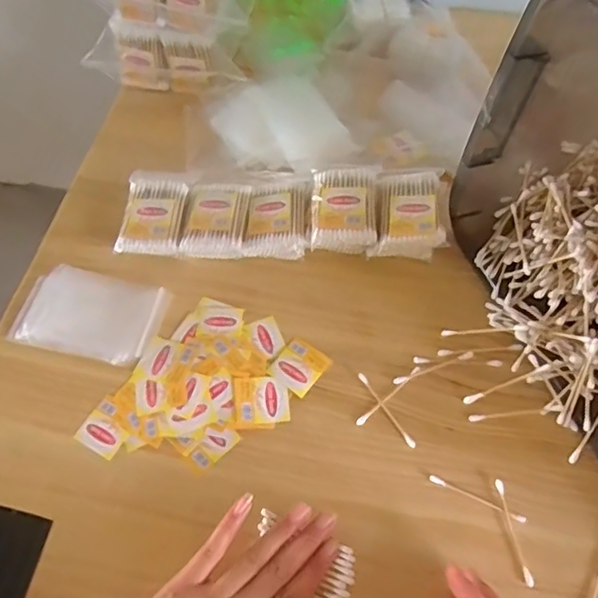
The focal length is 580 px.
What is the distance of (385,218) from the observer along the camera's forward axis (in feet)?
1.664

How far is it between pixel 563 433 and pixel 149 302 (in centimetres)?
35.8

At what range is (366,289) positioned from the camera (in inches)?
20.80

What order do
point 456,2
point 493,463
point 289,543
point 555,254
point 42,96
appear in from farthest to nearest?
1. point 42,96
2. point 456,2
3. point 555,254
4. point 493,463
5. point 289,543

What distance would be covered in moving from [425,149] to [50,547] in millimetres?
483

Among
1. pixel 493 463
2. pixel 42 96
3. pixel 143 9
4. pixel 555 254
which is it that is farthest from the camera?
pixel 42 96

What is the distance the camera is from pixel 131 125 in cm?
63.1

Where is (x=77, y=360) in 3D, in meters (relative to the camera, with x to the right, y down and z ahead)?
(-0.189, 0.053, 0.490)

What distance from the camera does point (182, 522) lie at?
1.418 feet

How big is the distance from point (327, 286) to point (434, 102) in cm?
23.9

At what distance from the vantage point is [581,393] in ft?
1.456

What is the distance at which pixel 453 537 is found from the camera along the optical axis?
16.37 inches

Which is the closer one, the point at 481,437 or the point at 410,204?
the point at 481,437

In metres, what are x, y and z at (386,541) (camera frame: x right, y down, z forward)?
(0.064, 0.177, 0.420)

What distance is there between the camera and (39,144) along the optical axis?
1.474m

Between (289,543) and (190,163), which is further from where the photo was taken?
(190,163)

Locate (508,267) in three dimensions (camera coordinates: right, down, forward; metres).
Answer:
(0.185, -0.028, 0.508)

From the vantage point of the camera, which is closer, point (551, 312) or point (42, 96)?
point (551, 312)

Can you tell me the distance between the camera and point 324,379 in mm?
481

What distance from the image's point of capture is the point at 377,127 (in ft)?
1.972

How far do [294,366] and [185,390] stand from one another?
93mm

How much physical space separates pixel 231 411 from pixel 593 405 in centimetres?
28.2

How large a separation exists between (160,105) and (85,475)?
0.411 meters
